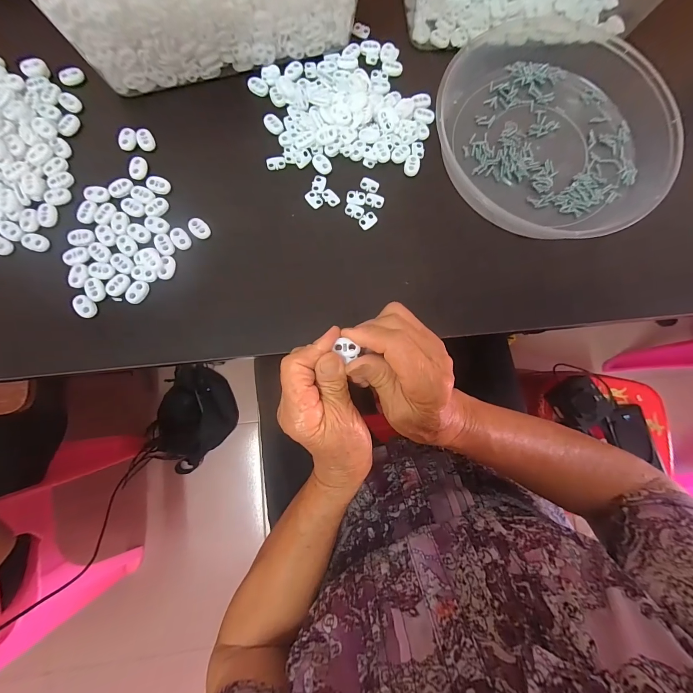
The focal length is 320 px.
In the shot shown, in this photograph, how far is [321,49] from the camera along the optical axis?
343mm

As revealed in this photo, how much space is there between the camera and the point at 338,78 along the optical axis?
0.34 metres

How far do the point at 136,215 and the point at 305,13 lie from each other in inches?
9.89

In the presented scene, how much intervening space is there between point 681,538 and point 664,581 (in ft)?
0.11

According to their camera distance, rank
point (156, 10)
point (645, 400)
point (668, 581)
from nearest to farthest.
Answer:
point (668, 581) < point (156, 10) < point (645, 400)

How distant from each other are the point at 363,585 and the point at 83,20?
19.80 inches

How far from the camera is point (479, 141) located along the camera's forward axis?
0.34 metres

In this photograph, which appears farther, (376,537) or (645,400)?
(645,400)

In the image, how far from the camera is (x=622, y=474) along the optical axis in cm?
26.4

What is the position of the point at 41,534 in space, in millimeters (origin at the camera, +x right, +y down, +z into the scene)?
(-632, 391, 664)

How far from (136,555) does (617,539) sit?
3.888ft

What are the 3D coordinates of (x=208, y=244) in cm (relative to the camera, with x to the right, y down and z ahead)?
(-13.4, -9.9, 31.1)

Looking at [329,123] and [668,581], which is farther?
[329,123]

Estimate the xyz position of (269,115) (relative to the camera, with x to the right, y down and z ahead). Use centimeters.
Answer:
(-7.9, -23.7, 32.8)

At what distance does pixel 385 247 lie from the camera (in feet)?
1.09

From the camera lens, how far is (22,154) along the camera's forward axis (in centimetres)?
30.0

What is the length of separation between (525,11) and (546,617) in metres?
0.57

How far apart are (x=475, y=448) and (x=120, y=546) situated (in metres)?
1.08

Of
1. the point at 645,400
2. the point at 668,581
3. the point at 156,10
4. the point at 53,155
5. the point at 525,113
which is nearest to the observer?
the point at 668,581

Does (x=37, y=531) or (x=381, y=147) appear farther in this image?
(x=37, y=531)

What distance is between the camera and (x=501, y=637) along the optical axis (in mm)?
189

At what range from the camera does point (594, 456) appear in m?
0.27

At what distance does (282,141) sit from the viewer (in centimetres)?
32.6
